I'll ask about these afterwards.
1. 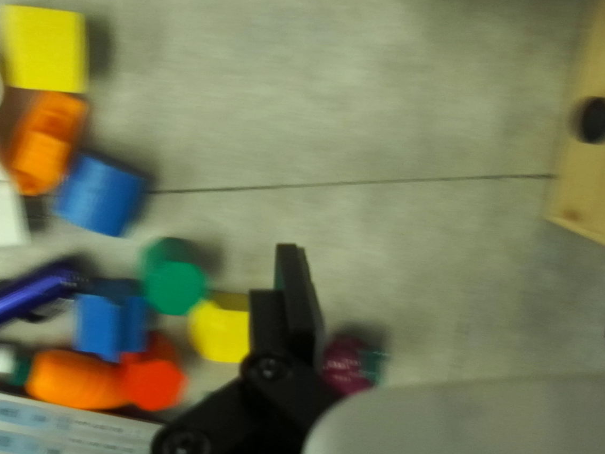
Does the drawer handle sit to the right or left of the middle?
Right

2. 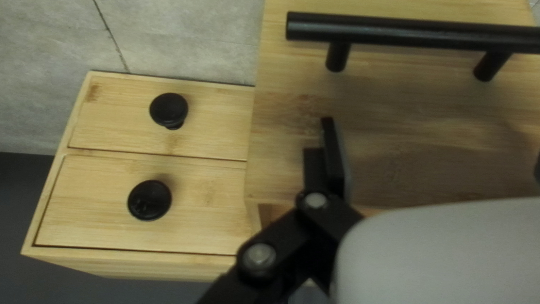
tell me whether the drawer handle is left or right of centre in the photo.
Left

